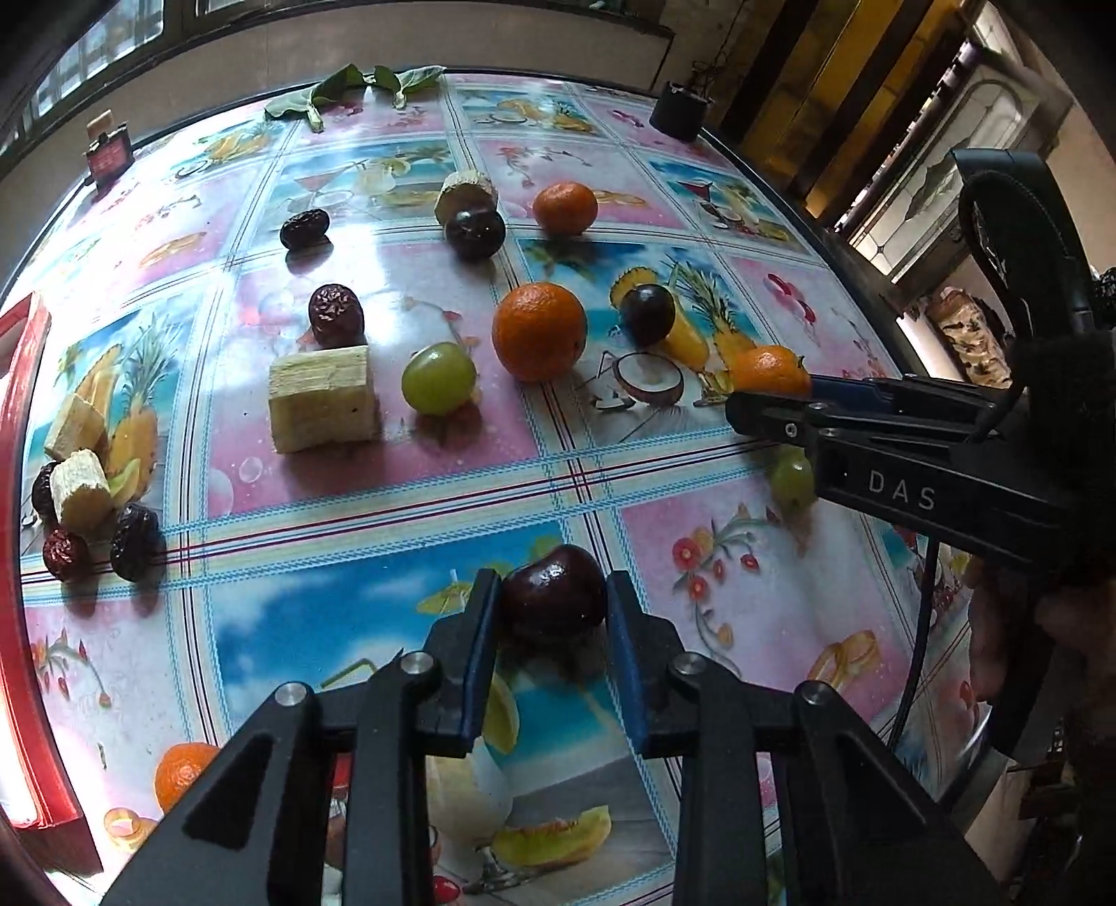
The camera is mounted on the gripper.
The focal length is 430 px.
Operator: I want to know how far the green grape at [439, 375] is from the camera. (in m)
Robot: 0.136m
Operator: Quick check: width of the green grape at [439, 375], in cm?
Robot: 2.6cm
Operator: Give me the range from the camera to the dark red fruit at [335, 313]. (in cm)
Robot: 13.7cm
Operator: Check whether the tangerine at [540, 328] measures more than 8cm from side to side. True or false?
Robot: false
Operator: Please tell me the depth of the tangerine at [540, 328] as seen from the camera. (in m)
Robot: 0.140m
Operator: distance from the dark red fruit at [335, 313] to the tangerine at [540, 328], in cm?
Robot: 7.8cm
